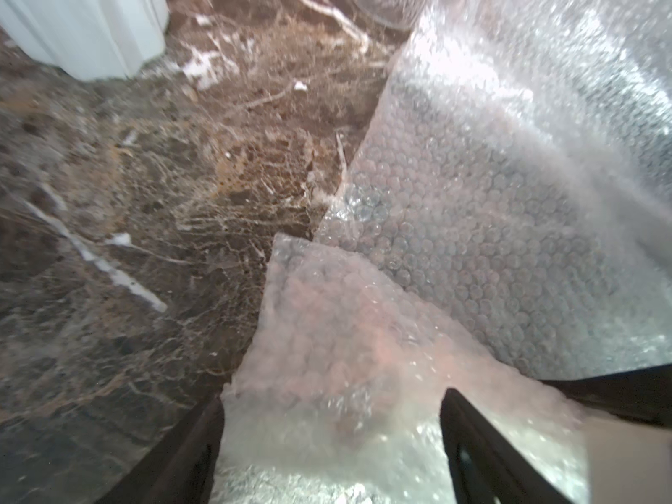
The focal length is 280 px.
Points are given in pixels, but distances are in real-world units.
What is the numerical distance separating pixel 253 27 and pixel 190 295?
174 millimetres

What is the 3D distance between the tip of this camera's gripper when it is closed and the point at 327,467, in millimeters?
72

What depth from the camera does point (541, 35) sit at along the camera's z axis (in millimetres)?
260

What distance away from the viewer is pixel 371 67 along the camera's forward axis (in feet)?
0.690

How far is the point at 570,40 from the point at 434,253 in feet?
0.802

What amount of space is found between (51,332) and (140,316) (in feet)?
0.121

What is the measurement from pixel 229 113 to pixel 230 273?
0.095 metres

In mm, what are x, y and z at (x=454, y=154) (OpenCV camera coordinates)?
(89, -69, 214)

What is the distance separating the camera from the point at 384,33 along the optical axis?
0.221 m

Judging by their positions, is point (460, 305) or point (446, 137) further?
point (446, 137)

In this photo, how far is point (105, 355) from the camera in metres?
0.135

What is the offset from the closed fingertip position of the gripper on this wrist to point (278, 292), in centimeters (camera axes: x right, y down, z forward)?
(-3.1, -2.6, 6.4)

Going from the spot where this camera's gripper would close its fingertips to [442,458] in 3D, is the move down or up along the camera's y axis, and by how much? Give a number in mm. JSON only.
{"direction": "down", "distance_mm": 48}

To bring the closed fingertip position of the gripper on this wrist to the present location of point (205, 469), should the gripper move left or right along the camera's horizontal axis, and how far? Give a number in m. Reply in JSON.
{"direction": "left", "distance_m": 0.037}

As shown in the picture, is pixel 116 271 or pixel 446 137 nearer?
pixel 116 271

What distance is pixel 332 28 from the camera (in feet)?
0.685

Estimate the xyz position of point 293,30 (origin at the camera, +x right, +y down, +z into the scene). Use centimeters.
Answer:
(-3.1, -15.0, 19.9)

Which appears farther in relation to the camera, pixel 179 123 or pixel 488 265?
pixel 488 265

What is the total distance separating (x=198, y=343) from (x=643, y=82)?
40.8 centimetres

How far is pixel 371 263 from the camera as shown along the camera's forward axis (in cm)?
17.8

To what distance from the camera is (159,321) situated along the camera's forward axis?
0.144 metres

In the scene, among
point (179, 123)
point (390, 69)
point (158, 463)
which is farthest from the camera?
point (390, 69)

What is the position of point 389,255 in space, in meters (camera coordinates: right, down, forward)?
(0.034, 0.002, 0.183)

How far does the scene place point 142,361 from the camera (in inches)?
5.45

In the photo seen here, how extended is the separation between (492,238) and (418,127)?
94 millimetres

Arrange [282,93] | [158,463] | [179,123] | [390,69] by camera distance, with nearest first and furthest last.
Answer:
[158,463] < [179,123] < [282,93] < [390,69]

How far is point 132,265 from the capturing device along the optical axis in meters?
0.145
